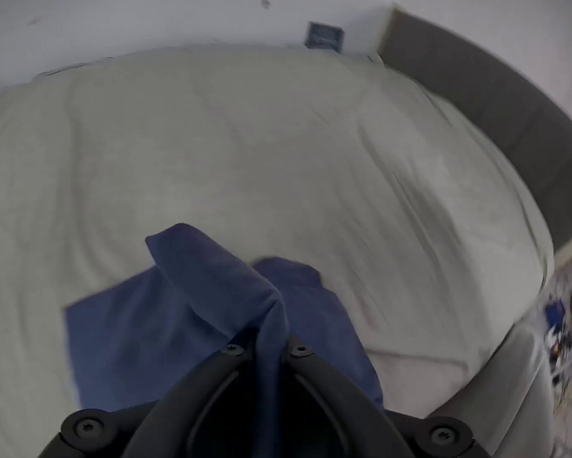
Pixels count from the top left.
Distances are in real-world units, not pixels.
The direct distance between the spot at pixel 146,165 and the spot at pixel 473,126 works out to 90.6 centimeters.
The distance of the spot at pixel 220,229 from the spot at pixel 310,260 is about 10.3 centimeters.
Relative to the camera, the spot at pixel 358,217 sits at a depth of 31.1 centimeters.
The depth at the spot at pixel 473,126 is 59.2 centimeters.
The z-distance from the camera to the spot at pixel 310,260 is 25.9 centimeters.
Between the spot at pixel 358,217 and the spot at pixel 347,293, the distance is 11.0 centimeters.
Seen from the camera, the spot at pixel 398,269 lies at a depth of 28.0 centimeters.
